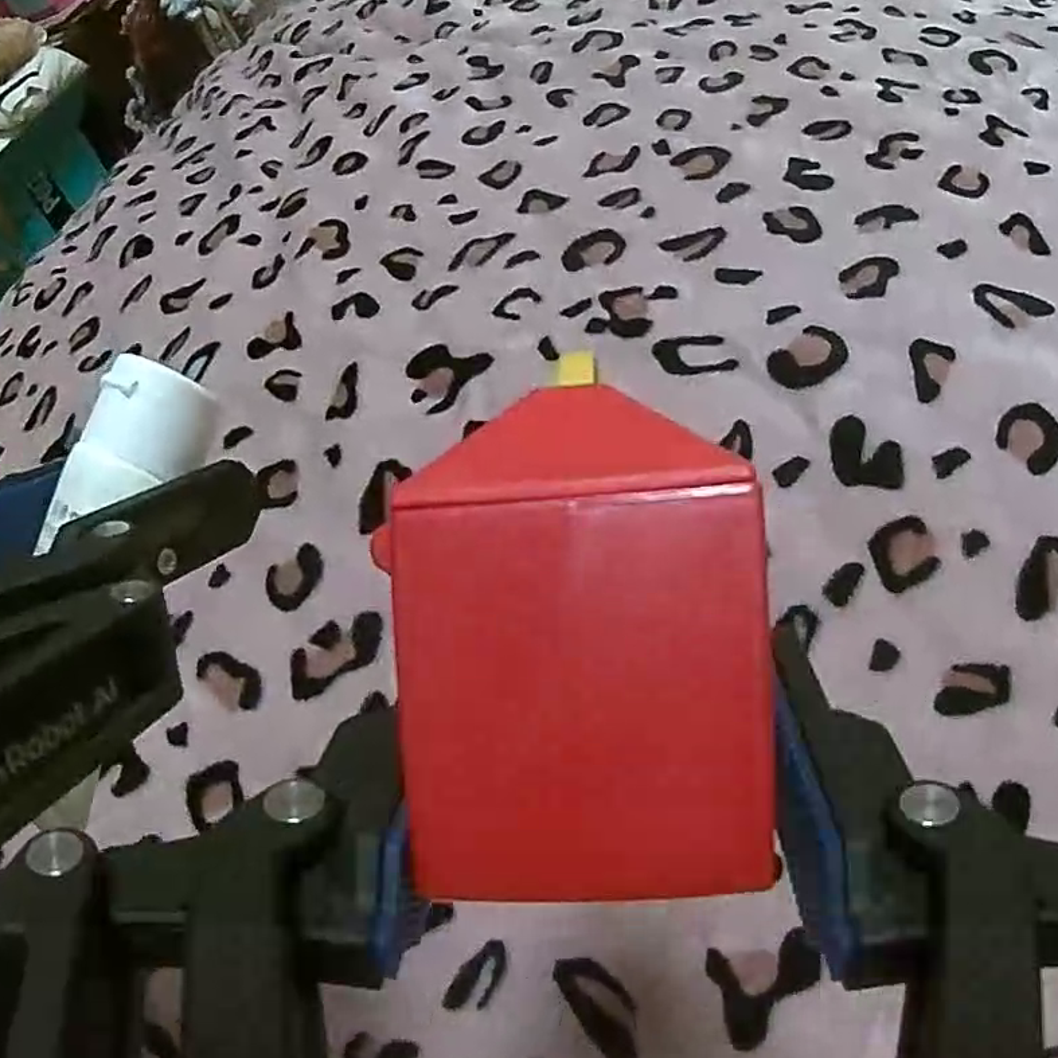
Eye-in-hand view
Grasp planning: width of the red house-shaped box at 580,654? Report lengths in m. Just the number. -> 0.039
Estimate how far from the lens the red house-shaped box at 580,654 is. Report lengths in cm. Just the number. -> 8.1
